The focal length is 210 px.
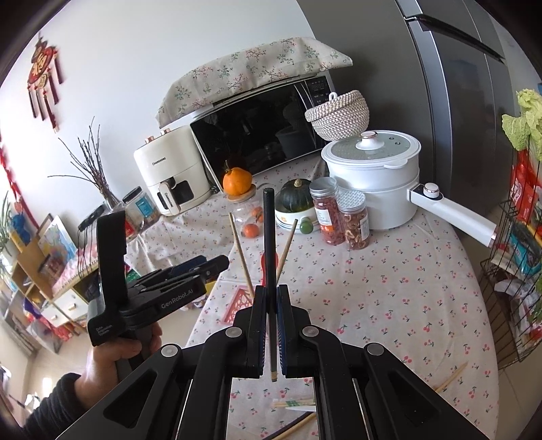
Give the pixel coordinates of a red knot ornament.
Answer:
(42,79)

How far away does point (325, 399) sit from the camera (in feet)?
0.149

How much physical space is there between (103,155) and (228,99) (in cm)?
71.4

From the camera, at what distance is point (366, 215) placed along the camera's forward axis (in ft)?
1.263

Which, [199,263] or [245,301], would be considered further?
[245,301]

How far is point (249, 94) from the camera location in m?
0.498

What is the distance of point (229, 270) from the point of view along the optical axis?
526mm

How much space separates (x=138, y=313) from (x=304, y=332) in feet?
0.442

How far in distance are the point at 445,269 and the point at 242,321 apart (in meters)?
0.410

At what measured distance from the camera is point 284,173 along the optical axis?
700 millimetres

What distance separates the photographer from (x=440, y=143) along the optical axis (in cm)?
39.3

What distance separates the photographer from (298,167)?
2.291 feet

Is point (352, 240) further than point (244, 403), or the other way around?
point (352, 240)

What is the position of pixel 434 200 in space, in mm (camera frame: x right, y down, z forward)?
(304, -71, 303)

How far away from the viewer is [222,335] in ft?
0.249

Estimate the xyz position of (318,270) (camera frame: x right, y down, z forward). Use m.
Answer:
(0.096, 0.068, 0.432)

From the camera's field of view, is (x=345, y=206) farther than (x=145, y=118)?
No

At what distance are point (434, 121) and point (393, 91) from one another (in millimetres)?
172
